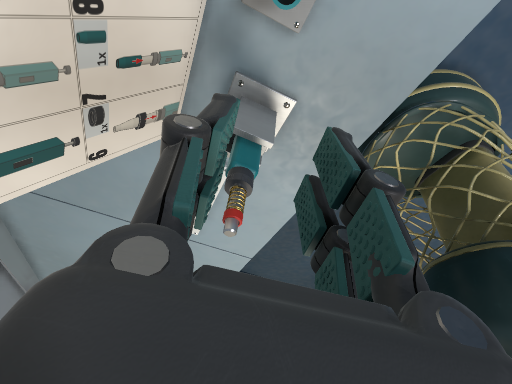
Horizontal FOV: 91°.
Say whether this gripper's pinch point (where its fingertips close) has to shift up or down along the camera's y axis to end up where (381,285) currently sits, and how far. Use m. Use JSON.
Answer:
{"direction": "down", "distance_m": 0.034}

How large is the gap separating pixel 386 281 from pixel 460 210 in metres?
1.14

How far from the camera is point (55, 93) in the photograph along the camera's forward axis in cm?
21.3

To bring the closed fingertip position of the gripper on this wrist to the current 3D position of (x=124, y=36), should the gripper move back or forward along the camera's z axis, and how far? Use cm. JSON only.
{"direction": "forward", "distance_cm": 9.7}

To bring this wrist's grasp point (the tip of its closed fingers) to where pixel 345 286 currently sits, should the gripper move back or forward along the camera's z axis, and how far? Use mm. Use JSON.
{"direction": "back", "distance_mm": 42}

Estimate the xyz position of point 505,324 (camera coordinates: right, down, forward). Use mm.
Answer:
(510, 271, 517)

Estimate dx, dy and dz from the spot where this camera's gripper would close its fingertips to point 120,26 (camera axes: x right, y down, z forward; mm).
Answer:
(-123, -131, 88)

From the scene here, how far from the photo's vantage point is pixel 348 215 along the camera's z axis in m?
0.10

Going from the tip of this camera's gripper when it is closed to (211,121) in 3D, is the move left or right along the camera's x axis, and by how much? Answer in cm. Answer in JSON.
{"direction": "left", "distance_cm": 2.4}

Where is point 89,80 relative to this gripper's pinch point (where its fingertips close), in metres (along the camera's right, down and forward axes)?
(-0.158, -0.090, 0.100)

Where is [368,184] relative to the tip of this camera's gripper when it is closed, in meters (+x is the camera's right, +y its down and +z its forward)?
(0.033, 0.009, -0.039)

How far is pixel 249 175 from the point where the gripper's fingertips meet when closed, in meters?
0.14

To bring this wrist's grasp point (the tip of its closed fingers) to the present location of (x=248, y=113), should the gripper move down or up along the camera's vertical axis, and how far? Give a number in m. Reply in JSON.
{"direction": "up", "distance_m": 0.089}

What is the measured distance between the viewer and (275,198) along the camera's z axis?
1.642 feet

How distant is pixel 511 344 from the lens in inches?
19.54

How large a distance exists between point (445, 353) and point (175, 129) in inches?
3.12

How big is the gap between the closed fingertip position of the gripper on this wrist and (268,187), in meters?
0.35

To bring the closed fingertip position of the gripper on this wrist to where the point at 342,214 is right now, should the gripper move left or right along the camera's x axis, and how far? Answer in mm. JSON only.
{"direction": "right", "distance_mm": 27}

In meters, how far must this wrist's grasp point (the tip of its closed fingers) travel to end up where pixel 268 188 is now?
0.35

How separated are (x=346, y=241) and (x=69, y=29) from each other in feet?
0.79
